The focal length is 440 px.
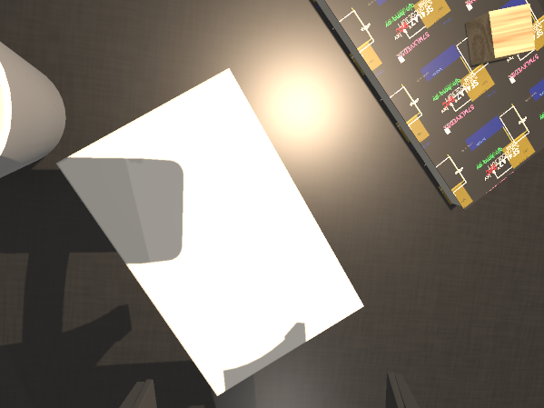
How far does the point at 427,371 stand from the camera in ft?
1.077

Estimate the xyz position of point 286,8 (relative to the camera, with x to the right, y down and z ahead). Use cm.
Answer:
(1.0, -12.6, 28.2)

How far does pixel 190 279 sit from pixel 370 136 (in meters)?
0.162

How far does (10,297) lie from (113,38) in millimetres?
176

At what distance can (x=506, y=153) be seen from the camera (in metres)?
0.288

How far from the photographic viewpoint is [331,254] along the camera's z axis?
21.2 centimetres

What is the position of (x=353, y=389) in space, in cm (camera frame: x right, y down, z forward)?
(6.2, 14.0, 32.5)

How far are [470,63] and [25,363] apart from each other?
1.157 ft

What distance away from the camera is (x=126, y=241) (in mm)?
203

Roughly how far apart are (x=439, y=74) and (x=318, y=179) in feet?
0.343

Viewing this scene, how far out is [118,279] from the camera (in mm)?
299

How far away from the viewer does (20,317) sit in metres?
0.297

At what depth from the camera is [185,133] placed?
0.650 feet

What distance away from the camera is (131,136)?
0.197 metres

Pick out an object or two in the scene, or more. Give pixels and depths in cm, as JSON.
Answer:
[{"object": "book", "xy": [451, 94], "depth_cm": 27.9}, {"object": "box", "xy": [214, 231], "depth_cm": 20.6}, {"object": "cube", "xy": [500, 34], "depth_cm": 24.9}]
